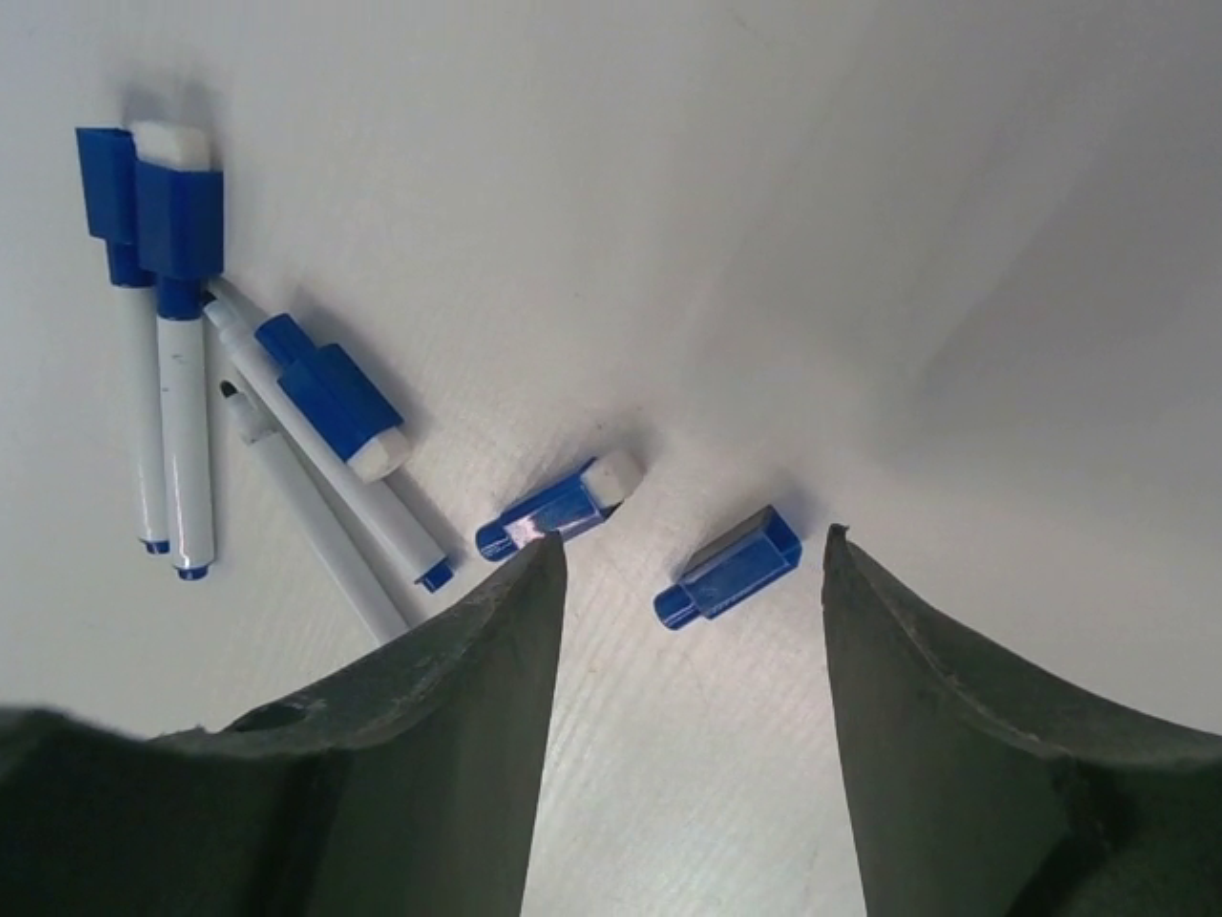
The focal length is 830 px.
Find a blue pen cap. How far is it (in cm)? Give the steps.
Pixel: (107, 157)
Endpoints: (103, 129), (123, 284)
Size in the image = √((123 - 103)² + (284 - 129)²) = 156 px
Physical size ≈ 3.3 cm
Distance from the camera = focal length × physical size / size in the image = 830 × 3.3 / 156 = 17.6 cm
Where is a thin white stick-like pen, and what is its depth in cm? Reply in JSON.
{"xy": [258, 434], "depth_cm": 19.4}
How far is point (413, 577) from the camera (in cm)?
19.3
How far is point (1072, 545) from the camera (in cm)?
16.2
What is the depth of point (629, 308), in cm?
16.8
